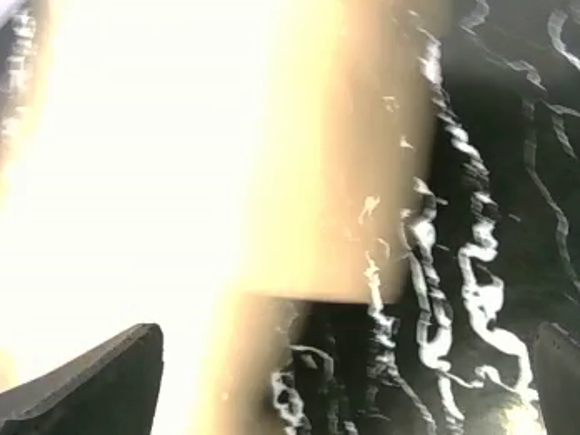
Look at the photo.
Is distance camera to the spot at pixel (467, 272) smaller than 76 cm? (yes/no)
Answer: Yes.
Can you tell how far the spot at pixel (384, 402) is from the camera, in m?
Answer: 0.411 m from the camera.
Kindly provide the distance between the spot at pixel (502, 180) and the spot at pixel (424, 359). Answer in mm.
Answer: Best guess: 119 mm.
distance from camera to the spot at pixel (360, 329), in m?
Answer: Estimated at 0.431 m.
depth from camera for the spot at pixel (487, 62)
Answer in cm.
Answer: The camera is 39.6 cm from the spot at pixel (487, 62).
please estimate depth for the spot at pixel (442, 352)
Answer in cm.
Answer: Close to 38.9 cm.
